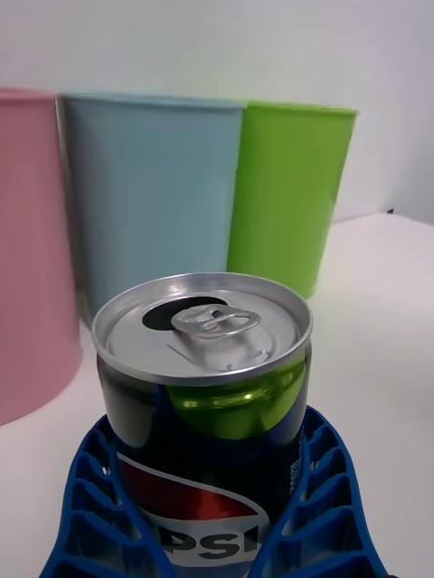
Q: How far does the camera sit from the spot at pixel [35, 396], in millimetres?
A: About 281 mm
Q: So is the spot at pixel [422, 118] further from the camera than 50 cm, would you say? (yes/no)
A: Yes
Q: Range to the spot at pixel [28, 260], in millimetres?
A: About 240 mm
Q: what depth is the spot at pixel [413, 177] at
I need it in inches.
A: About 33.5 in
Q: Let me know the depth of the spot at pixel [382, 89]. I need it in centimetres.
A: About 63.9 cm
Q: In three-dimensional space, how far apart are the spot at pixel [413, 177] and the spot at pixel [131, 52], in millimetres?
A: About 728 mm
